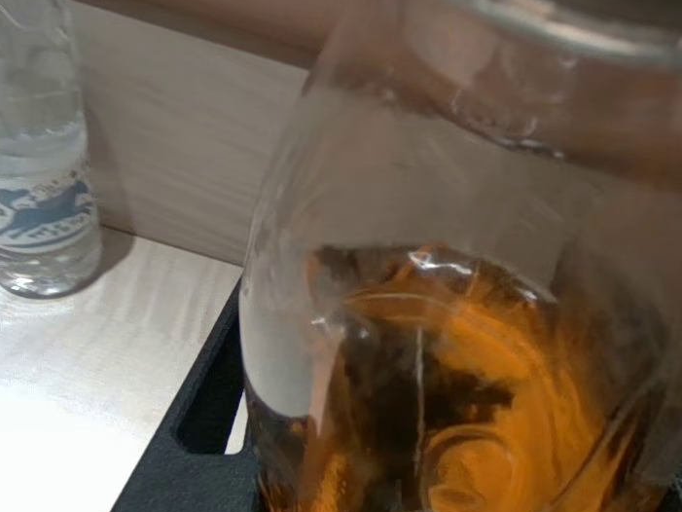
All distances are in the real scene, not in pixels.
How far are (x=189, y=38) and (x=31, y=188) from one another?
10.9cm

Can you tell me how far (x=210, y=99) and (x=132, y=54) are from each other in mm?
44

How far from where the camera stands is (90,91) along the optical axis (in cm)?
35.8

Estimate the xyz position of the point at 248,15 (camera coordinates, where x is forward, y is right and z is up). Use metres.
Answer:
(0.330, -0.047, 0.122)

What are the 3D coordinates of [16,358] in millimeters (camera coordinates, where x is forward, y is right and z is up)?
(349, -175, -56)

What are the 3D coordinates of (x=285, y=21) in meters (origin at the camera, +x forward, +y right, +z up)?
(0.327, -0.028, 0.118)

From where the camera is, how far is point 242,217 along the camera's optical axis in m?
0.396

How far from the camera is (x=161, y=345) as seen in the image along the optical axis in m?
0.371

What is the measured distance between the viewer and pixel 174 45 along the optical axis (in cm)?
33.0

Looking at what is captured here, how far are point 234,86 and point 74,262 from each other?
0.459 feet

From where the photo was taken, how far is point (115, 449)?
320 mm

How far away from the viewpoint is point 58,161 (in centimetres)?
32.4

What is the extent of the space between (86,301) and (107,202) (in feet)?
0.218

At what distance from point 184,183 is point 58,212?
7.4 centimetres

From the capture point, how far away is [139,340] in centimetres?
37.1

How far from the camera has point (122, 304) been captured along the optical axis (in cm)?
38.8

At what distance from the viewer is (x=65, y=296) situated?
385 mm
